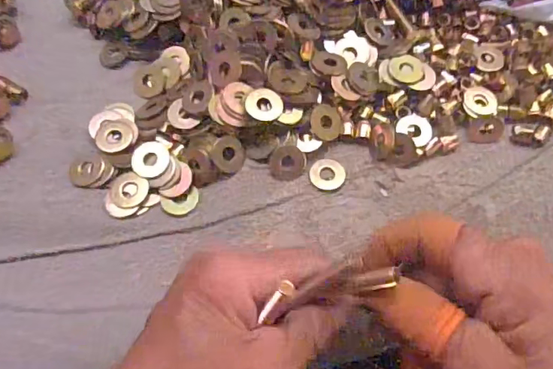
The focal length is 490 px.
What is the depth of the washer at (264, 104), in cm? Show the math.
Opposite edges: (244, 105), (284, 105)
Actual span: about 2.2 cm
Span in pixels = 284 - 244 = 40 px
Distance = focal length * actual span / span in pixels = 490 * 2.2 / 40 = 26.9 cm
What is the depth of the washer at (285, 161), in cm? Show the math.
Opposite edges: (268, 163), (306, 163)
Actual span: about 2.2 cm
Span in pixels = 306 - 268 = 38 px
Distance = focal length * actual span / span in pixels = 490 * 2.2 / 38 = 28.4 cm
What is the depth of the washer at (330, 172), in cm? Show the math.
Opposite edges: (308, 175), (346, 175)
Actual span: about 2.2 cm
Span in pixels = 346 - 308 = 38 px
Distance = focal length * actual span / span in pixels = 490 * 2.2 / 38 = 28.4 cm
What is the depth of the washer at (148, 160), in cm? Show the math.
Opposite edges: (130, 160), (170, 160)
Actual span: about 2.3 cm
Span in pixels = 170 - 130 = 40 px
Distance = focal length * actual span / span in pixels = 490 * 2.3 / 40 = 28.2 cm
